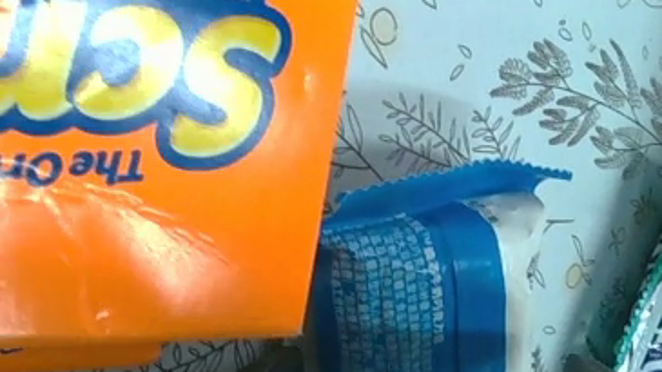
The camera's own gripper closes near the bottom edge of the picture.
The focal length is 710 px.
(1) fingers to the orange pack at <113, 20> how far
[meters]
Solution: Approximately 0.094 meters.
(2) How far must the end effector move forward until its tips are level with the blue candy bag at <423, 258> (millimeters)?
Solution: Roughly 9 millimeters.
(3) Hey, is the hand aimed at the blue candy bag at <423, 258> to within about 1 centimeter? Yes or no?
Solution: no
